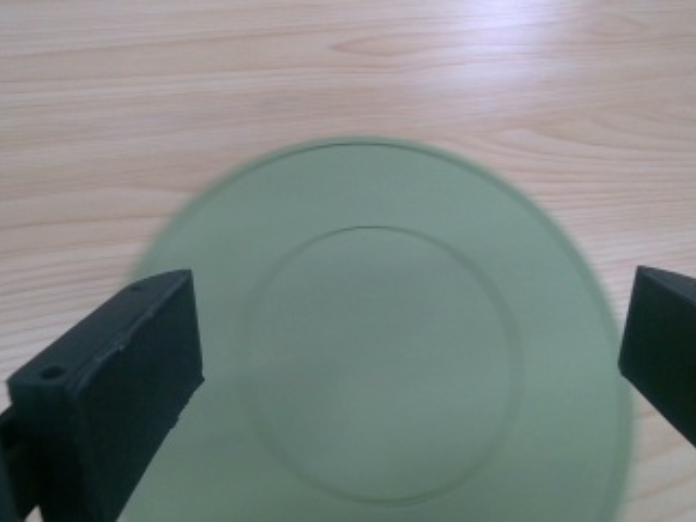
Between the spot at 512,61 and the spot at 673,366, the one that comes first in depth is the spot at 673,366.
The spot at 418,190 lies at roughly 6.7 inches from the camera.
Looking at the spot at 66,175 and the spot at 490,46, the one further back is the spot at 490,46.
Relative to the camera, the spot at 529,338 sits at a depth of 5.9 inches.
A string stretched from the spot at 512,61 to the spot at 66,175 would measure 7.2 inches.
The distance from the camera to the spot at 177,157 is 6.6 inches.
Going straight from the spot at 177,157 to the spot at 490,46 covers 5.6 inches.
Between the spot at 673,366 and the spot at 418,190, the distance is 4.1 inches.
